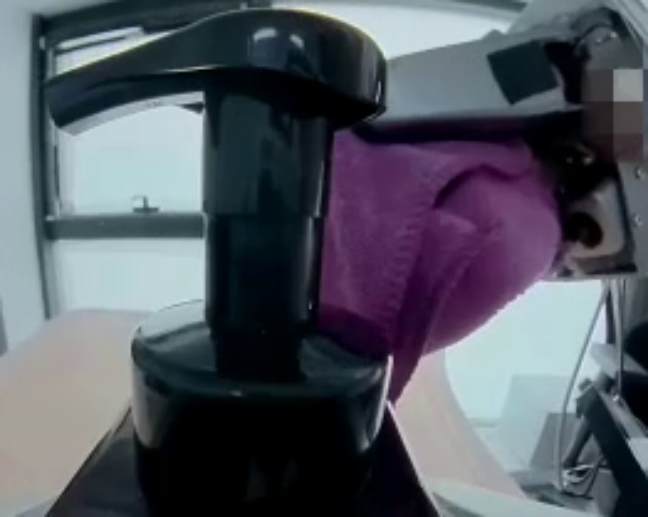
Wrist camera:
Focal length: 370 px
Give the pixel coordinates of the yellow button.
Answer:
not visible
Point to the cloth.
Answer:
(429, 248)
